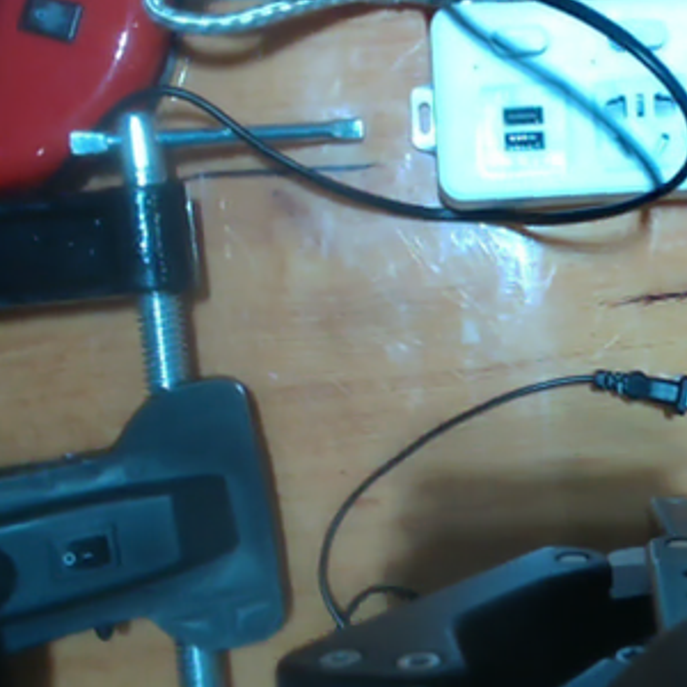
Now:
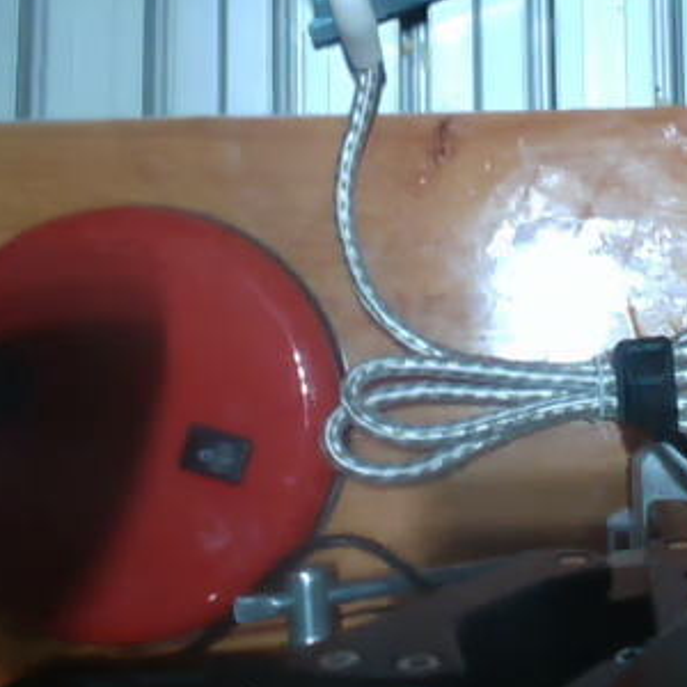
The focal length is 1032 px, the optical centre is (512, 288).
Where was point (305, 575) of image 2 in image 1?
[135, 118]
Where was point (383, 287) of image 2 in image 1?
out of view
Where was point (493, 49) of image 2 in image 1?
out of view
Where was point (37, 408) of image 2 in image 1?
out of view
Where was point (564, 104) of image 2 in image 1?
out of view
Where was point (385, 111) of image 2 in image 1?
out of view
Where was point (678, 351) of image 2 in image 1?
out of view
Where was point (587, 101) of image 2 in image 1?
out of view
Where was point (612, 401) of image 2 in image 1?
out of view
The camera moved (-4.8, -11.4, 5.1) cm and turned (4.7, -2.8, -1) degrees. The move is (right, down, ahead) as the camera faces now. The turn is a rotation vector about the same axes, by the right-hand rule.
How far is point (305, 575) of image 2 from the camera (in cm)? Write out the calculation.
In image 1: (135, 118)
Lens distortion: small
Without the rotation = (135, 118) rotated by (-4.7, 2.8, 1) degrees = (197, 200)
Disparity in y = 200 - 575 = -375 px
Pixels from centre = 200 - 288 = -88 px
Depth = (focal length * move down - pixels from centre * move ahead) / disparity = (1032 * (-11.4) - (-88) * 5.1) / (-375) = (-11764.8 - (-448.8)) / (-375) = -11316 / (-375) = 30.2 cm
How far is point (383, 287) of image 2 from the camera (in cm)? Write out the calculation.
In image 1: out of view, so can't triangulate
Depth by eye ~ 34.3 cm
